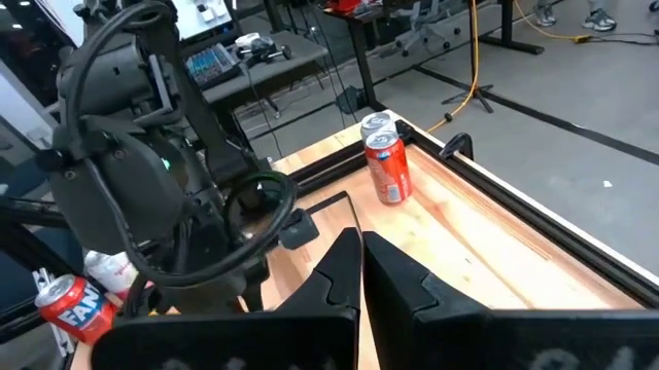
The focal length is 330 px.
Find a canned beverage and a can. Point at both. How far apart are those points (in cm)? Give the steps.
Canned beverage: at (385, 148), depth: about 53.7 cm
Can: at (74, 306), depth: about 48.5 cm
Difference across the image: about 52.2 cm
Depth difference = 53.7 - 48.5 = 5.2 cm
Total distance = sqrt(difference across the image^2 + depth difference^2) = sqrt(52.2^2 + 5.2^2) = 52.5 cm
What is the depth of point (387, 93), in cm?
301.2
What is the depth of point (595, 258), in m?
0.404
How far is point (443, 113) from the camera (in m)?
2.466
